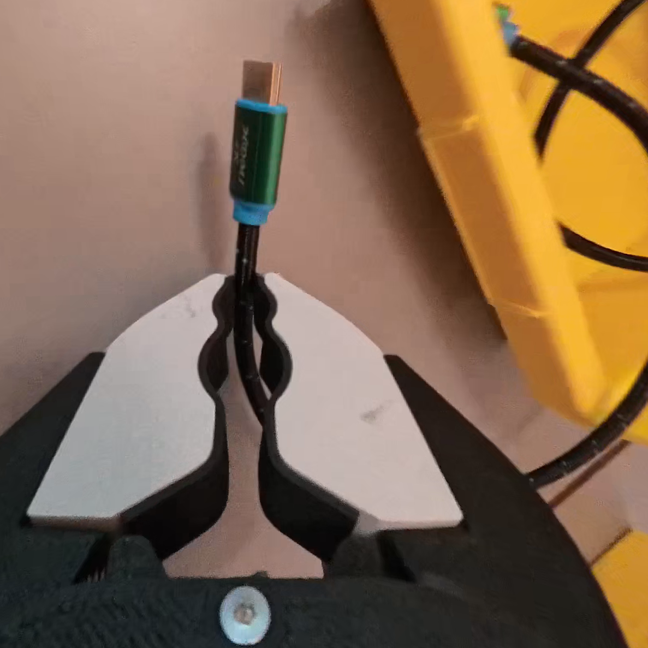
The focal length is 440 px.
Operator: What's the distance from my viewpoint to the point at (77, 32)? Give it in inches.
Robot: Roughly 4.7 in from the viewpoint.
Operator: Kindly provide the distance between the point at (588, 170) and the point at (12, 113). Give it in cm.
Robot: 24.4 cm
